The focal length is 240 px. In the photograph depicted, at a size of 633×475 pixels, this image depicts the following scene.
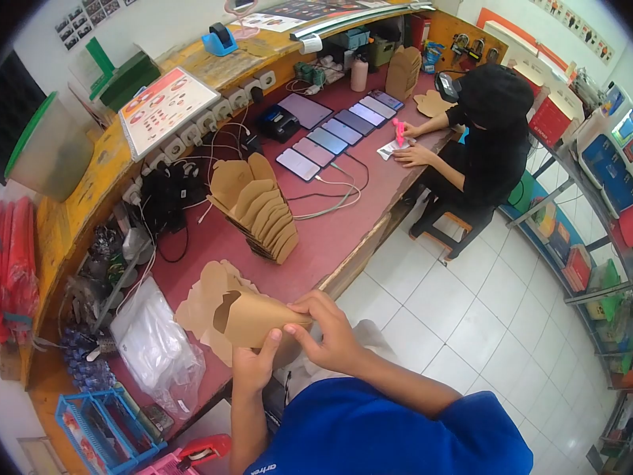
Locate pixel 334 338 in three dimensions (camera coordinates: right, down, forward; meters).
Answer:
(0.023, 0.132, 0.300)

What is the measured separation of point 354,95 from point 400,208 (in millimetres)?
718

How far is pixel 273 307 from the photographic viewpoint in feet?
1.079

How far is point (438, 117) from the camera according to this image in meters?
0.823

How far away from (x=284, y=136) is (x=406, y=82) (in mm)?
561

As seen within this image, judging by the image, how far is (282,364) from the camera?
378 millimetres

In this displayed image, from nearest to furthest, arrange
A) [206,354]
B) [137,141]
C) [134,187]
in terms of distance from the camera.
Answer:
[137,141] < [206,354] < [134,187]

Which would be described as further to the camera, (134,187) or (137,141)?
(134,187)

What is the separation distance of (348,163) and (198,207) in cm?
55.6

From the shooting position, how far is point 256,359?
29.2 centimetres

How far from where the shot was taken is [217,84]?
0.448m

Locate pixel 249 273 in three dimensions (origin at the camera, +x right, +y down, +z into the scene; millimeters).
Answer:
(-205, 108, 714)

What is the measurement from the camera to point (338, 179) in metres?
0.810

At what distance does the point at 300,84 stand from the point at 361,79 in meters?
0.284

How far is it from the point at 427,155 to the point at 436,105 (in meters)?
0.384

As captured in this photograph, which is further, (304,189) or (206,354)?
(304,189)

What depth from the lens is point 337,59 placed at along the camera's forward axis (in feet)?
3.089

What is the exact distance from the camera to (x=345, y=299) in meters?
1.402

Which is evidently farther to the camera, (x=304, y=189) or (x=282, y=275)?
(x=304, y=189)

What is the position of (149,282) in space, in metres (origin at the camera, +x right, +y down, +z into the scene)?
(-0.585, 0.150, 0.696)

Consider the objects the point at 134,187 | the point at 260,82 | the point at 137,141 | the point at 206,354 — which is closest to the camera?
the point at 137,141

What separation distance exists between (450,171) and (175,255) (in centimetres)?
101.7

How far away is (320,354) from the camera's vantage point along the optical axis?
29.8 cm
